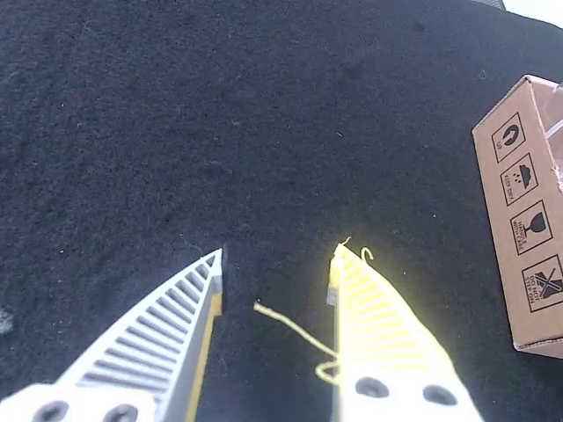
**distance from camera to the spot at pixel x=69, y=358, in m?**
0.162 metres

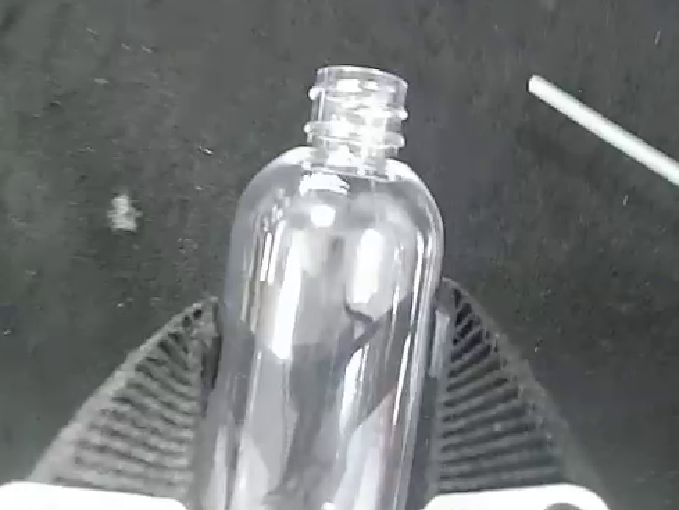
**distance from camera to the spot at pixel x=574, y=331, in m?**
0.189 metres

